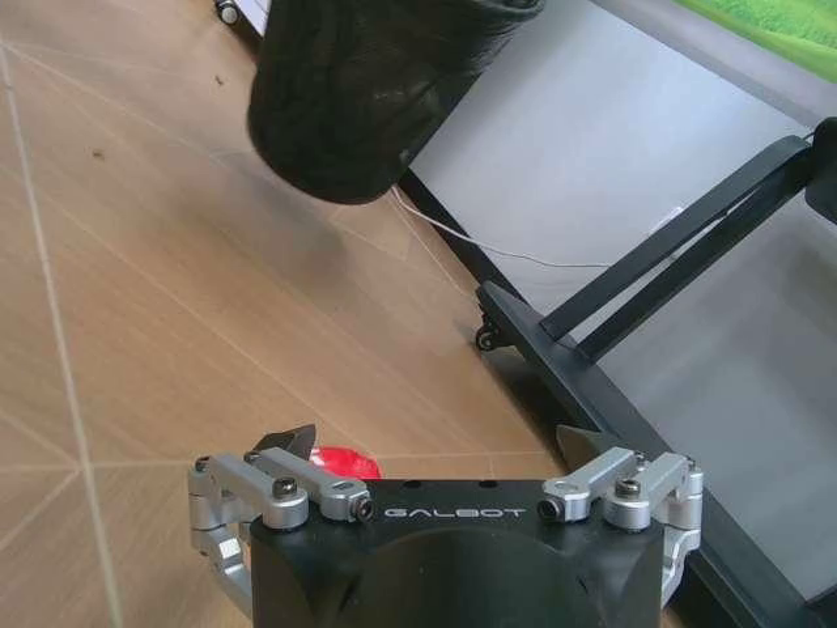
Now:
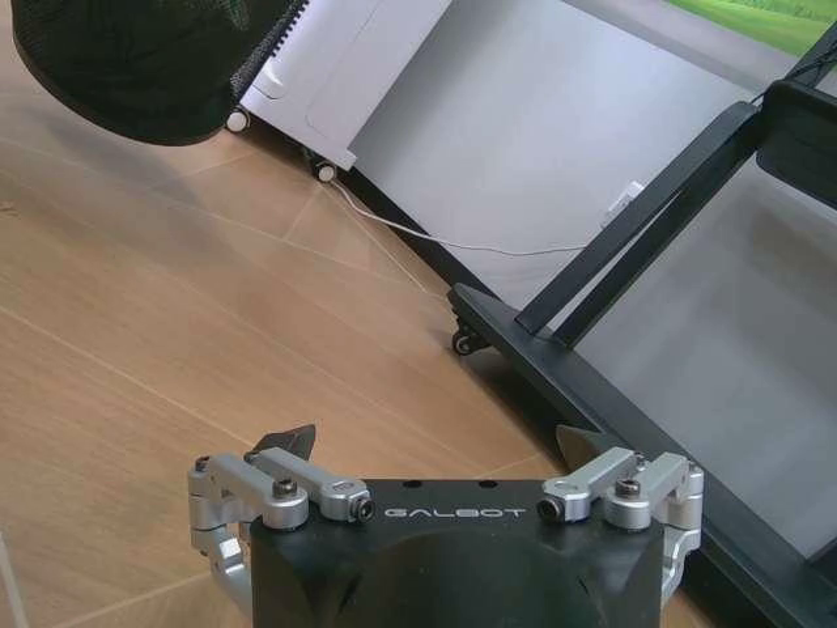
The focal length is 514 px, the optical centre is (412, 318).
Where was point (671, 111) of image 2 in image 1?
[724, 141]
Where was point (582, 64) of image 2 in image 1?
[641, 87]
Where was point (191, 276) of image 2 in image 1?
[244, 238]
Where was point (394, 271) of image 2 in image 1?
[430, 266]
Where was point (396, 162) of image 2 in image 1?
[448, 166]
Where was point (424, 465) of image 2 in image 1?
[430, 434]
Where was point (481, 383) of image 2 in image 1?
[499, 380]
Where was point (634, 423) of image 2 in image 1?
[645, 439]
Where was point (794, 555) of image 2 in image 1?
[791, 593]
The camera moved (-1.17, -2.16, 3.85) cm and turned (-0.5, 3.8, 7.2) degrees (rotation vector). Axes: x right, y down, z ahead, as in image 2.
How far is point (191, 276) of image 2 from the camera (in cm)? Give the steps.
In image 1: (244, 238)
Lens distortion: small
With the camera's turn undone = (244, 238) rotated by (0.5, -3.8, -7.2) degrees = (196, 256)
Disparity in y = 256 - 276 = -20 px
Pixels from centre = 256 - 318 = -62 px
Depth = (focal length × move down - pixels from centre × move ahead) / disparity = (514 × (-2.16) - (-62) × 3.85) / (-20) = (-1110.24 - (-238.7)) / (-20) = -871.54 / (-20) = 43.6 cm
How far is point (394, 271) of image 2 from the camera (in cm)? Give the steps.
In image 1: (430, 266)
Lens distortion: small
With the camera's turn undone = (430, 266) rotated by (0.5, -3.8, -7.2) degrees = (389, 262)
Disparity in y = 262 - 271 = -9 px, too small to triangulate
Depth by eye ≈ 98.3 cm
